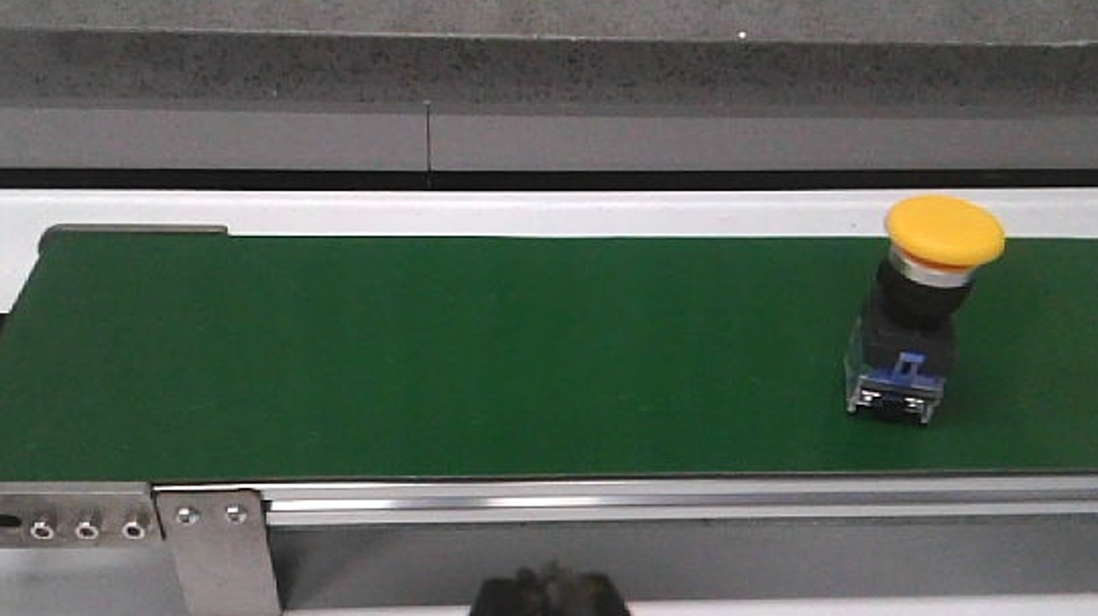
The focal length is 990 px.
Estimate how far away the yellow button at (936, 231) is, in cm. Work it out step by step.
True size ~ 3.7 cm
Opposite edges: (889, 231), (1003, 231)
Size in the image = 1003 - 889 = 114 px
Depth = focal length * true size / size in the image = 990 * 3.7 / 114 = 32.1 cm
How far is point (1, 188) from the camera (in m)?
0.587
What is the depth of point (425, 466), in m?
0.341
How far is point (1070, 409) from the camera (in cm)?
37.8
